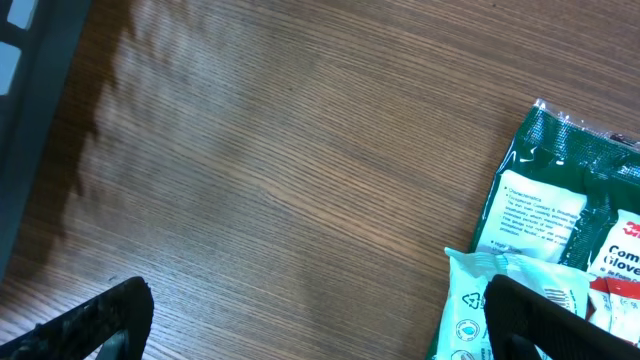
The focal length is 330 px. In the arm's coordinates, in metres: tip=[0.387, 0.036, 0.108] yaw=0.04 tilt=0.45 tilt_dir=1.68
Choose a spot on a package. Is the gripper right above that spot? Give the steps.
Package: at (558, 281)
Going straight down, the gripper lands at: (326, 231)
Error right in the picture ~ 0.134 m
Error up in the picture ~ -0.023 m
Picture right, in the arm's axes = (cos(yaw), sin(yaw)) = (cos(0.04), sin(0.04)) = (0.999, 0.040)
Picture up, in the arm's axes = (-sin(yaw), cos(yaw)) = (-0.040, 0.999)
Move = error right * picture right + error up * picture up = 0.134 * (0.999, 0.040) + (-0.023) * (-0.040, 0.999) = (0.135, -0.018) m
Goal = tip + move = (0.387, 0.036) + (0.135, -0.018) = (0.522, 0.018) m
Length of the move = sqrt(0.135**2 + (-0.018)**2) = 0.136 m
Lined up (within 0.02 m)? 0.136 >= 0.02, so no
